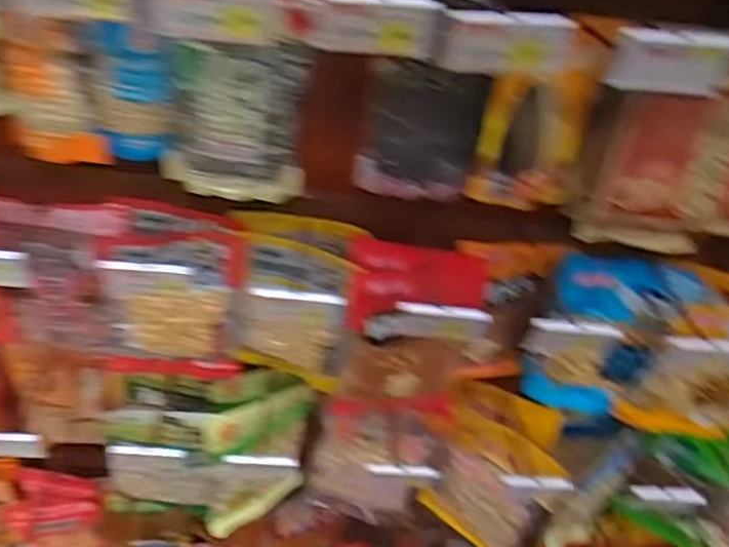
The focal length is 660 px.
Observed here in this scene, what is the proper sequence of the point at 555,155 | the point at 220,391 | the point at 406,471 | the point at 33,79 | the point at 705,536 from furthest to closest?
the point at 705,536 → the point at 220,391 → the point at 406,471 → the point at 555,155 → the point at 33,79

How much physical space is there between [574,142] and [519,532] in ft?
2.006

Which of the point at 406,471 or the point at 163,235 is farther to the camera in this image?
the point at 406,471

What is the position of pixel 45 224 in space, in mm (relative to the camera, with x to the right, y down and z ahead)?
(-360, -55, 728)

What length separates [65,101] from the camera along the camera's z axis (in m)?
0.674

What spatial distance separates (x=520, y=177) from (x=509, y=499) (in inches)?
20.61

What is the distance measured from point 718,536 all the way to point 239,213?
3.087 feet

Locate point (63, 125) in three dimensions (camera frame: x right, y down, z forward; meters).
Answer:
(-0.321, -0.157, 0.686)

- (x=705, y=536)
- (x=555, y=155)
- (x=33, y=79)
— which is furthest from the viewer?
(x=705, y=536)

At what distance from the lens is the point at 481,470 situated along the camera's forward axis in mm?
1030

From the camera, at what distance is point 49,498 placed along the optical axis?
113.2 cm

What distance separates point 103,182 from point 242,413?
0.353 metres

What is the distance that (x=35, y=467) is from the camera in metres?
1.131

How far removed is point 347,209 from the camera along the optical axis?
870 millimetres

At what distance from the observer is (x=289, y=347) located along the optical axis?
2.794 feet

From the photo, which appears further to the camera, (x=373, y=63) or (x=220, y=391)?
(x=220, y=391)

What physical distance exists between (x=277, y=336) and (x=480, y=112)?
1.214 ft

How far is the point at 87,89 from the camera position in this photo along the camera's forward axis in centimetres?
67.5

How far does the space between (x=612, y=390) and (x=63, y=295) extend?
749 mm

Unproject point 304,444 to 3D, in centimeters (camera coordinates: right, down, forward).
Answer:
(-9.6, 26.9, 103.4)

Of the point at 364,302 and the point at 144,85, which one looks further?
the point at 364,302

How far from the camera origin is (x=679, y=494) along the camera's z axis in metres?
0.836

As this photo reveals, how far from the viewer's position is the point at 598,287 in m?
0.850
